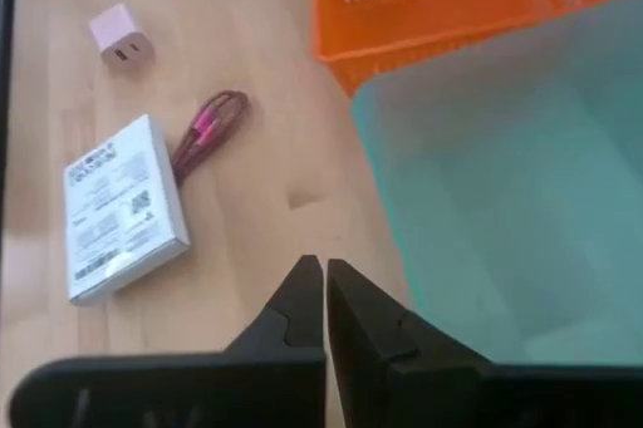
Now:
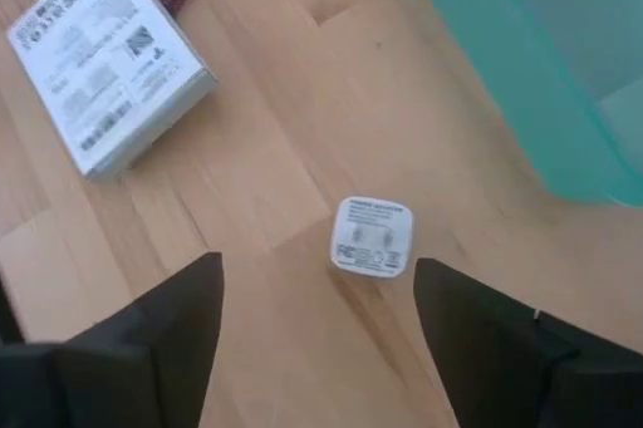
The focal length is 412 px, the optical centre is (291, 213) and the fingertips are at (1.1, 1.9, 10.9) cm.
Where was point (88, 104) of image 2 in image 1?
[92, 242]
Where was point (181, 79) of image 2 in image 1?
[157, 242]
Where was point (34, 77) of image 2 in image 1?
[67, 208]
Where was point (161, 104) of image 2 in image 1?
[137, 259]
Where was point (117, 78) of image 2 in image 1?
[117, 227]
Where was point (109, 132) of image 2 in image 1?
[97, 270]
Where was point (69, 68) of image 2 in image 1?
[90, 209]
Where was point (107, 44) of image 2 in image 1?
[119, 198]
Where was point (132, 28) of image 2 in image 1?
[139, 190]
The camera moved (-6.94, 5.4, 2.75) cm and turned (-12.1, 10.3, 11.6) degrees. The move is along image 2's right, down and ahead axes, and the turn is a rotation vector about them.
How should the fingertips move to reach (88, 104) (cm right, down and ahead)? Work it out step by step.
Match in image 1: (92, 242)
Lens distortion: small
Corrected for the turn = (92, 242) rotated by (12.1, -10.3, -11.6) degrees = (-6, 205)
Shift in y = 205 − 104 = 101 px
Pixels from centre = 205 − 213 = -8 px
Depth = (focal length × move down − pixels from centre × move ahead) ÷ shift = (412 × 5.4 − (-8) × 2.75) ÷ 101 = (2224.8 − (-22)) ÷ 101 = 2246.8 ÷ 101 = 22.2 cm
Right of the camera = (x − centre x) × depth ÷ focal length = (88 − 291) × 22.2 ÷ 412 = -10.9 cm
Down from the camera = (y − centre y) × depth ÷ focal length = (104 − 213) × 22.2 ÷ 412 = -5.9 cm
From the fingertips = (right, down, depth) − fingertips = (-10.9, -5.9, 22.2) − (1.1, 1.9, 10.9) = (-12.0, -7.8, 11.3) cm
Between the fingers? no
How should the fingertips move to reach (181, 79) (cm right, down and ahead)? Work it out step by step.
Match in image 1: (157, 242)
Lens distortion: small
Corrected for the turn = (157, 242) rotated by (12.1, -10.3, -11.6) degrees = (70, 190)
Shift in x = 70 − 181 = -111 px
Pixels from centre = 70 − 291 = -221 px
Depth = (focal length × move right − pixels from centre × move ahead) ÷ shift = (412 × (-6.94) − (-221) × 2.75) ÷ (-111) = (-2859.28 − (-607.75)) ÷ (-111) = -2251.53 ÷ (-111) = 20.3 cm
Right of the camera = (x − centre x) × depth ÷ focal length = (181 − 291) × 20.3 ÷ 412 = -5.4 cm
Down from the camera = (y − centre y) × depth ÷ focal length = (79 − 213) × 20.3 ÷ 412 = -6.6 cm
From the fingertips = (right, down, depth) − fingertips = (-5.4, -6.6, 20.3) − (1.1, 1.9, 10.9) = (-6.5, -8.5, 9.4) cm
Between the fingers? no
